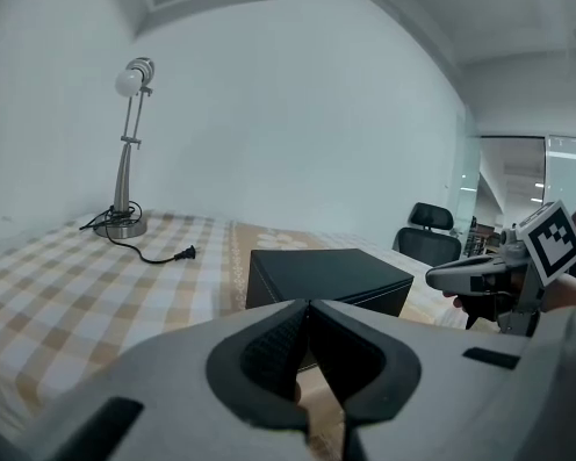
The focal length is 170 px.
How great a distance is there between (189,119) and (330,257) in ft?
2.23

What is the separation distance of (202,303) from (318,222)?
0.67 metres

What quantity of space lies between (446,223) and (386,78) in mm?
1111

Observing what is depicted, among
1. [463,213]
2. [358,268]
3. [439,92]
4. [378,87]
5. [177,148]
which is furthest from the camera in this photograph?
[463,213]

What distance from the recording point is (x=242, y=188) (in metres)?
0.67

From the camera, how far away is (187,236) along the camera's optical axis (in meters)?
0.49

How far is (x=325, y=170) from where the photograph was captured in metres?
0.77

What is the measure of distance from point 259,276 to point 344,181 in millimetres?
763

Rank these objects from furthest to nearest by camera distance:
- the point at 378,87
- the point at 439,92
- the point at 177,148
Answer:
the point at 439,92 > the point at 378,87 > the point at 177,148

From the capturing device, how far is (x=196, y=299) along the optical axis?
0.832 ft

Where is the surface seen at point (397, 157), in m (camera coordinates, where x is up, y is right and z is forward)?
(0.455, 0.686, 0.913)

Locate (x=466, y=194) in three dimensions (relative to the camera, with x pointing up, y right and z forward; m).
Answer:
(0.373, 2.047, 1.404)

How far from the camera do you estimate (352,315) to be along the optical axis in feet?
0.28

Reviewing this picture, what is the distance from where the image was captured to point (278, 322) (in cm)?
7.9

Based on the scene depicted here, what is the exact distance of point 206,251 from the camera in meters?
0.42

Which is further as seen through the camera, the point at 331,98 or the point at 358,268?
the point at 331,98

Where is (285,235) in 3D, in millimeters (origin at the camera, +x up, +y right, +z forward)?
(-19, -12, 689)

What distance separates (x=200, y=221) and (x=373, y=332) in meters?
0.66

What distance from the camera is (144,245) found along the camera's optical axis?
1.212ft

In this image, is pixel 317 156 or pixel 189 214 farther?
pixel 317 156

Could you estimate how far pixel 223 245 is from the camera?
482mm

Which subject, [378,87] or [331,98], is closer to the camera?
[331,98]

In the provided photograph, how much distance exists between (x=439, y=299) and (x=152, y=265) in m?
0.65
